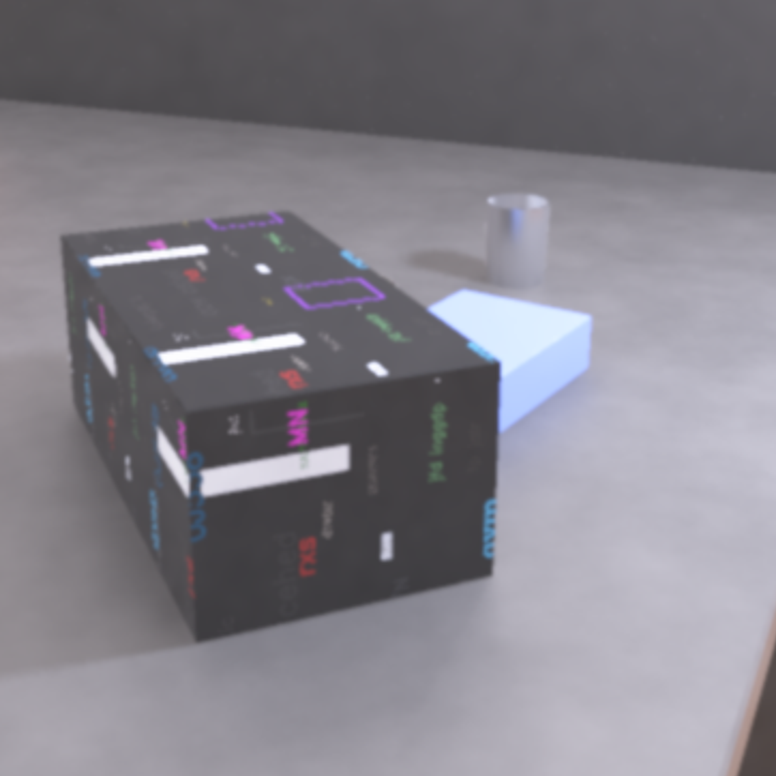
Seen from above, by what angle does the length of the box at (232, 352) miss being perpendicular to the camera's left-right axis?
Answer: 24 deg
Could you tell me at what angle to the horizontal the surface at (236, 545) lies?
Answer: 90 deg
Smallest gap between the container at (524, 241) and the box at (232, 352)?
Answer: 21 centimetres
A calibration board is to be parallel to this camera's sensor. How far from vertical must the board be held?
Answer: 23 deg
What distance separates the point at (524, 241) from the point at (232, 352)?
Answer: 41 centimetres
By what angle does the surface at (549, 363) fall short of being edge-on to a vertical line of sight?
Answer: 0 deg
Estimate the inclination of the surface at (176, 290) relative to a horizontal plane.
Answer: 0 deg
